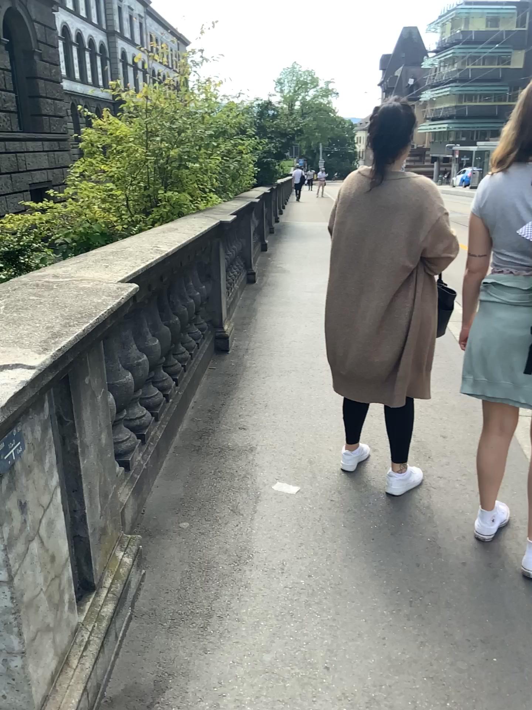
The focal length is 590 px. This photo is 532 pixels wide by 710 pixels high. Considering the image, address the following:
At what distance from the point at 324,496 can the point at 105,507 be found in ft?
3.46

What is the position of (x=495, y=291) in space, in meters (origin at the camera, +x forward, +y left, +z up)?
(2.02, -0.79, 0.19)

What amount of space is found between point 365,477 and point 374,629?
964 millimetres

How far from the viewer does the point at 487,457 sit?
2428 millimetres

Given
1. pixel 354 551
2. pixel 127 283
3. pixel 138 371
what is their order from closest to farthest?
pixel 127 283 → pixel 354 551 → pixel 138 371

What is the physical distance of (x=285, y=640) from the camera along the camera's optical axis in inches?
73.0

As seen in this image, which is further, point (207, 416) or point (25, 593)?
point (207, 416)

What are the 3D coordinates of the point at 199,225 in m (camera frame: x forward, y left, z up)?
(3.98, 0.44, 0.83)

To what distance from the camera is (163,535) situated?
7.76 feet

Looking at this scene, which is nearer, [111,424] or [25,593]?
[25,593]

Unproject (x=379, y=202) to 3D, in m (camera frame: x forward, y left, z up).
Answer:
(2.35, -0.46, 0.58)

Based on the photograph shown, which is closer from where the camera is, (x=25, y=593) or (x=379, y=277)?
(x=25, y=593)

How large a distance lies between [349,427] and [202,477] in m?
0.74

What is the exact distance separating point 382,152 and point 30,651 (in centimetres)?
202

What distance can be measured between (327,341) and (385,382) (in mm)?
312

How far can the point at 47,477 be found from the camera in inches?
57.6

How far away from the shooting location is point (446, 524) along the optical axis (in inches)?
97.3

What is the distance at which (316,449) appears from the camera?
3.09m

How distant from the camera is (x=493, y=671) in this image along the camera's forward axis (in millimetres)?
1736

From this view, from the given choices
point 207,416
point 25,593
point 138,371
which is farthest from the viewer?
point 207,416

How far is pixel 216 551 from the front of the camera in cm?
227

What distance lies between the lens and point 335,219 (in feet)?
8.27

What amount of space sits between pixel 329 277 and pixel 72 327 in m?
1.40
